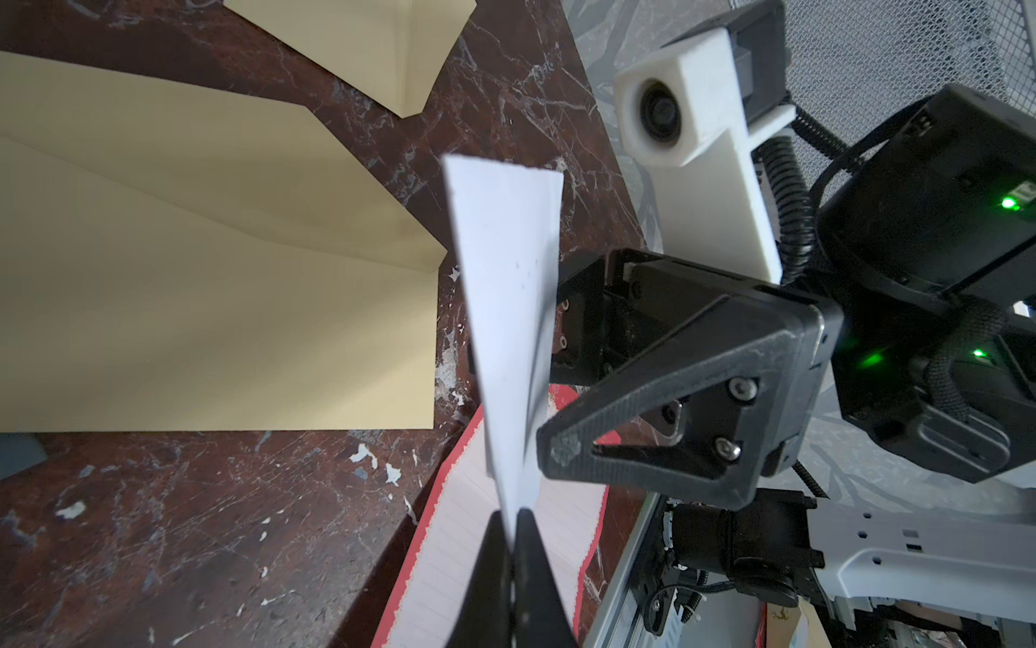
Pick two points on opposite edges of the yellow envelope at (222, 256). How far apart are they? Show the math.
Physical span: about 16.7 cm
Edge pixels: (222, 92), (222, 429)
Span in pixels = 429 - 92 = 337 px
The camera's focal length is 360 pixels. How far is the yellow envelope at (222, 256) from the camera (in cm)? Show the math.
Distance = focal length * physical span / span in pixels = 360 * 16.7 / 337 = 17.8 cm
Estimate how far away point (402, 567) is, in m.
0.199
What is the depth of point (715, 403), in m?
0.121
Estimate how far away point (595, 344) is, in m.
0.186
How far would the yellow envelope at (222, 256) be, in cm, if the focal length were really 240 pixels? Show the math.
Distance = focal length * physical span / span in pixels = 240 * 16.7 / 337 = 11.9 cm
